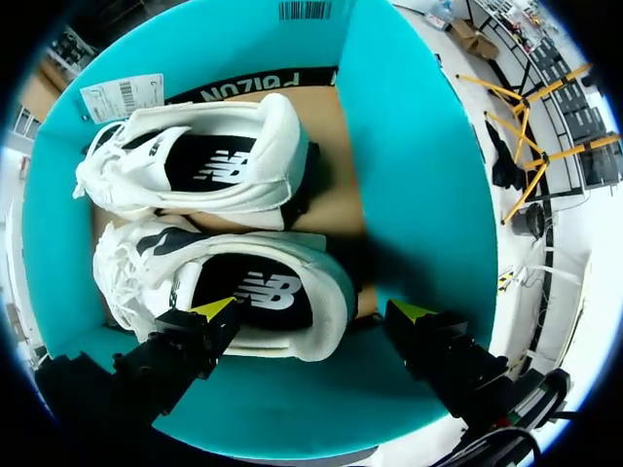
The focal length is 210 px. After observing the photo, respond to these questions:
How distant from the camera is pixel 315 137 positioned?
0.201 metres

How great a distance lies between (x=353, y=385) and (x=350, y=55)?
264mm

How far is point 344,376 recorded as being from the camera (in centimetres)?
11.6

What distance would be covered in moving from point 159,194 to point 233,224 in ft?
0.302

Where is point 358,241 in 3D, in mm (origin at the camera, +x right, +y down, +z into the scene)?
(45, 12, 200)

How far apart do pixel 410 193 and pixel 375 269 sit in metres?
0.097

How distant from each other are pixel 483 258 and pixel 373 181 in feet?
0.389

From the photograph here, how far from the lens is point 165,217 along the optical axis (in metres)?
0.174

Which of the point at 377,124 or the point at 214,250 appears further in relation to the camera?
the point at 377,124

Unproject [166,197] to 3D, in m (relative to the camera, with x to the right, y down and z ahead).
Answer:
(-0.095, -0.021, 0.108)

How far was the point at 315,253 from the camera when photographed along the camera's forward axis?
124 millimetres

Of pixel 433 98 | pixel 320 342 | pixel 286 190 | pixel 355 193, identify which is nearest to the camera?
pixel 433 98

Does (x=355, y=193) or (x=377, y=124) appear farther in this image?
(x=355, y=193)

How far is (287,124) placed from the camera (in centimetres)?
8.6

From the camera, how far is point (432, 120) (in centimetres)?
7.7

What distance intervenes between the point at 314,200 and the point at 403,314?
13.9 cm

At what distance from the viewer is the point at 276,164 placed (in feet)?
0.323

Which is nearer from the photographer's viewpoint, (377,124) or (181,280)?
(181,280)

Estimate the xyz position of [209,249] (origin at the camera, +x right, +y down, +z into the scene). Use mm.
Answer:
(-61, 12, 111)

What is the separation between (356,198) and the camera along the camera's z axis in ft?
0.659

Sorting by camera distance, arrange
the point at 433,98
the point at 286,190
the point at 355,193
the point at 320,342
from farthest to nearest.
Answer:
the point at 355,193 > the point at 286,190 > the point at 320,342 > the point at 433,98

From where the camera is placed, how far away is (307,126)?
20.1cm

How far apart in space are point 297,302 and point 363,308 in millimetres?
82
